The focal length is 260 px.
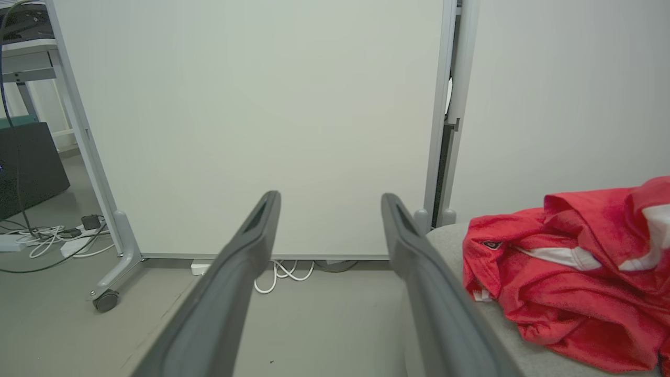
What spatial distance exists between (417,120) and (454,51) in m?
0.18

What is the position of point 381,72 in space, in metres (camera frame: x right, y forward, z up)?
(0.119, 0.616, 0.277)

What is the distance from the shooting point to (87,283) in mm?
852

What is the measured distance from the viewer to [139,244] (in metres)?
0.86

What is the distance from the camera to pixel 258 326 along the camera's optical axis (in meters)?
0.69

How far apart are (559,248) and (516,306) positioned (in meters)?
0.07

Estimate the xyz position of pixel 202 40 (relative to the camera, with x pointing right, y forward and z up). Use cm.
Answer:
(-31.3, 61.0, 35.6)

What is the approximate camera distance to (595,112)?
60.6 cm

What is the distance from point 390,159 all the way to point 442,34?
31.6 cm

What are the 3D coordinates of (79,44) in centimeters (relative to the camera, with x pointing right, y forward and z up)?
(-65.5, 62.6, 37.1)

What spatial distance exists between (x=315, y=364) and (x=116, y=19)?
96.2 centimetres

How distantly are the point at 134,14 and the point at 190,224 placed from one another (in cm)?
58.5

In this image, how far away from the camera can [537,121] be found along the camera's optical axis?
63.0cm

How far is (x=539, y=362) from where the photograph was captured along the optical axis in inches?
8.84

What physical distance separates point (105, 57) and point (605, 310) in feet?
3.38

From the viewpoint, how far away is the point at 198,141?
0.71 meters

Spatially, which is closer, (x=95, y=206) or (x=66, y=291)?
(x=66, y=291)

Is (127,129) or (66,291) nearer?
(127,129)

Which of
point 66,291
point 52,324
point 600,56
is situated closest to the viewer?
point 600,56

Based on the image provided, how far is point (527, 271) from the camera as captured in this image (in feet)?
0.82

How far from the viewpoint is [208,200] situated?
2.558ft

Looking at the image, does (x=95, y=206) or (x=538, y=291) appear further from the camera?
(x=95, y=206)

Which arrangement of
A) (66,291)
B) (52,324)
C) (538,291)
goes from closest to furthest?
(538,291) → (52,324) → (66,291)
